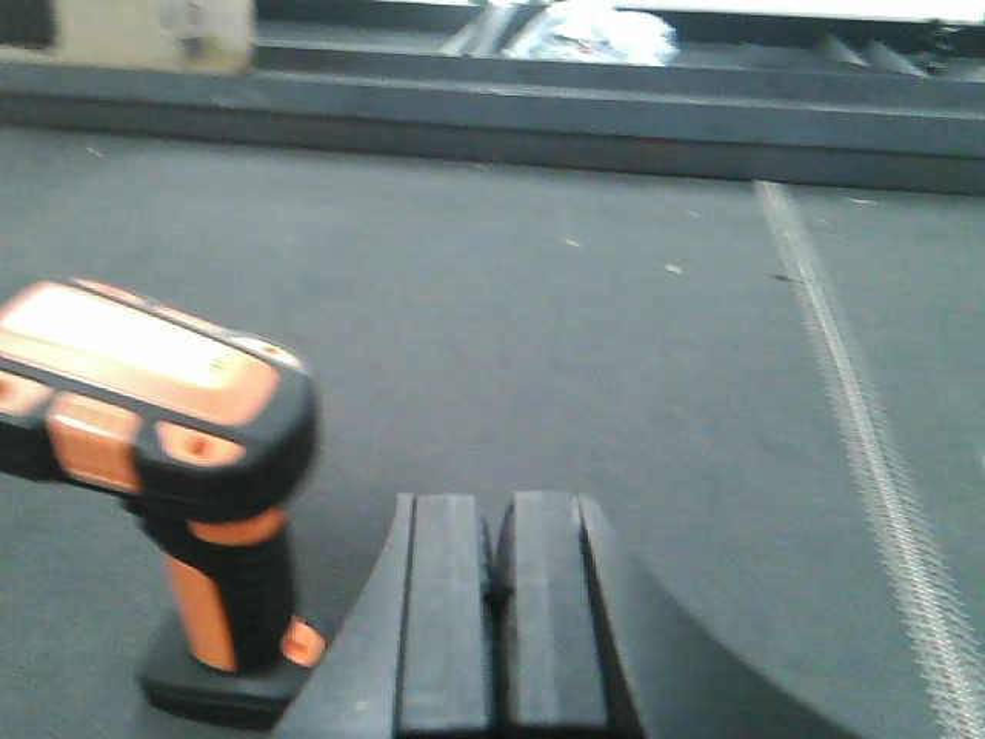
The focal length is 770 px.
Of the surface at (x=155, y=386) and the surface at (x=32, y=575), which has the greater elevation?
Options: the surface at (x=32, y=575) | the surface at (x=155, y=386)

the surface at (x=155, y=386)

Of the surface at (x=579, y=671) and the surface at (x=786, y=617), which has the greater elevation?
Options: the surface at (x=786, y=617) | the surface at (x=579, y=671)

the surface at (x=579, y=671)

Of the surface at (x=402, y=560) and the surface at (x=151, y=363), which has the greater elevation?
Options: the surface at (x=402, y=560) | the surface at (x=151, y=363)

the surface at (x=402, y=560)

